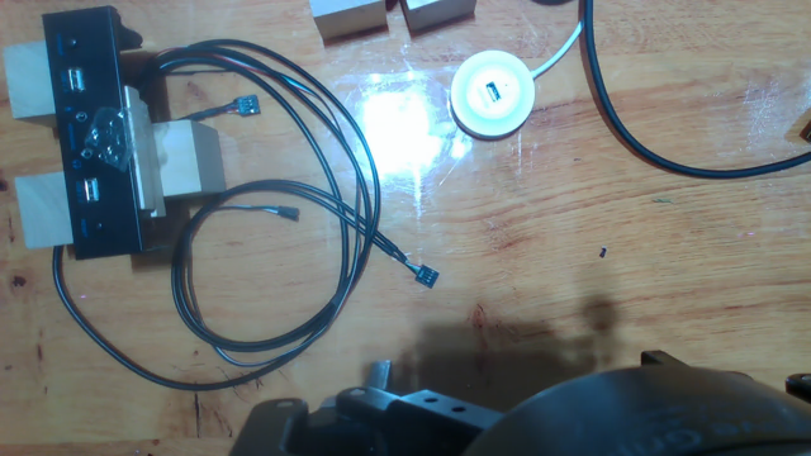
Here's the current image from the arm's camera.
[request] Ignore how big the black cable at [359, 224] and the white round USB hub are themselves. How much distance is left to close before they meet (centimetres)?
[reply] 6.5
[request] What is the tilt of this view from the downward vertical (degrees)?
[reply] 2
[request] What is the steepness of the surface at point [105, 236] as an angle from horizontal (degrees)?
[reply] 3
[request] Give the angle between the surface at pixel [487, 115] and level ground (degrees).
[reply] 8
